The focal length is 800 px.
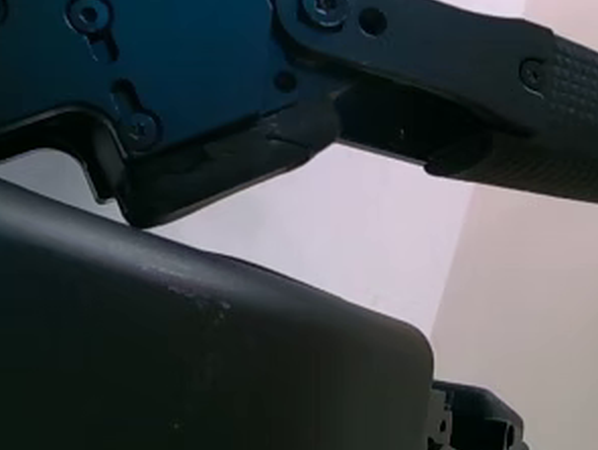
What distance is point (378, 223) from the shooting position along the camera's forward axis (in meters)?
0.509

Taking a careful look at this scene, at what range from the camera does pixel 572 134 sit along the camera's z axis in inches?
3.64

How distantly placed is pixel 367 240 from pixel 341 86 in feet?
1.359

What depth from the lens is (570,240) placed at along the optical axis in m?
0.960

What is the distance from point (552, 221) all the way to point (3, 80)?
3.151 ft

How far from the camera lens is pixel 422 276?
0.589 m

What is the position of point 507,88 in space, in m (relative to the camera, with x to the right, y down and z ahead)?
(0.024, -0.016, 0.090)

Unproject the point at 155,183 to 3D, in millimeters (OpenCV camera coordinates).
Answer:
(-15, -5, 86)

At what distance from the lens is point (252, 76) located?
0.086 meters

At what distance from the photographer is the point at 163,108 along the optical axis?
0.273 feet

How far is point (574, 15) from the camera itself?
106.6 cm

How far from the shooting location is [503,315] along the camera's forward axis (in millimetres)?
961

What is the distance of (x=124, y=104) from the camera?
0.083 metres

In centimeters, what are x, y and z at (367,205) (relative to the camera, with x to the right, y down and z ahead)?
(4.3, -1.2, 49.3)
